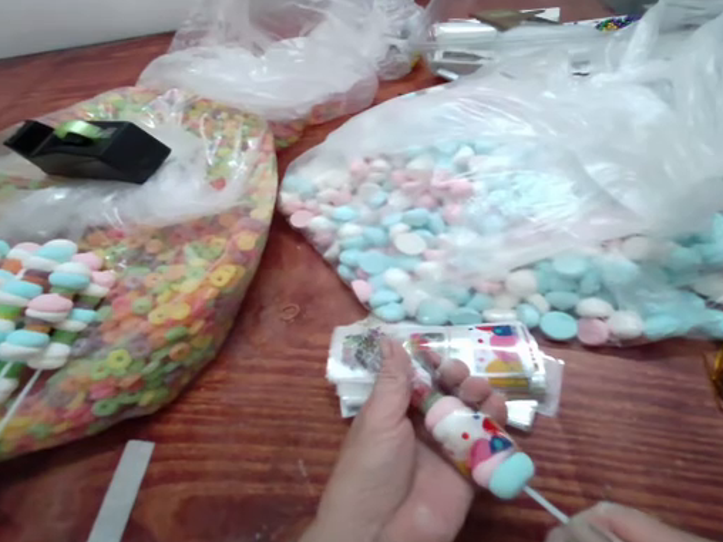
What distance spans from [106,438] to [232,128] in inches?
15.66

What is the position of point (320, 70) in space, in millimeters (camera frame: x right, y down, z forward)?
(-45, -280, 425)

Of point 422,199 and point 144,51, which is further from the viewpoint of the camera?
point 144,51

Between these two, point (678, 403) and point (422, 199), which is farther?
point (422, 199)

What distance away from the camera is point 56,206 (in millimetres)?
434

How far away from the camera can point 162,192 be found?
400 millimetres

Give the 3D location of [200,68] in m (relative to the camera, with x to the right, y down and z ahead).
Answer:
(-0.177, -0.287, 0.432)

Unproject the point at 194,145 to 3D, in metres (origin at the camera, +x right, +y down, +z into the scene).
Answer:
(-0.186, -0.182, 0.471)

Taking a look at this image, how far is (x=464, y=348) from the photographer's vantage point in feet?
1.207

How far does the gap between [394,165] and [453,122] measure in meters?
0.101

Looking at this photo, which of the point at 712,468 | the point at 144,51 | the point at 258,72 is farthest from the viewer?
the point at 144,51

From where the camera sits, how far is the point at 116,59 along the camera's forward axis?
0.949 m

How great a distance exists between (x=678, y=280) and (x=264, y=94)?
446 millimetres

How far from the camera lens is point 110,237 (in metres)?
0.431

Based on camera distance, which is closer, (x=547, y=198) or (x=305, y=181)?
(x=547, y=198)

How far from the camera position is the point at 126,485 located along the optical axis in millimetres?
408

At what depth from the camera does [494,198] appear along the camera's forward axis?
0.381 m

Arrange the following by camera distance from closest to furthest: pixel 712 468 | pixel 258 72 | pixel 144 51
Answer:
pixel 712 468, pixel 258 72, pixel 144 51

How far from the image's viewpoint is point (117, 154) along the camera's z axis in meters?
0.400

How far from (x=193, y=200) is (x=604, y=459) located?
39.9 cm

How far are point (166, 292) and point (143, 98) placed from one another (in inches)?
14.24

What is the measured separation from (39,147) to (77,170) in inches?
1.81

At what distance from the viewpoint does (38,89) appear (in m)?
0.933
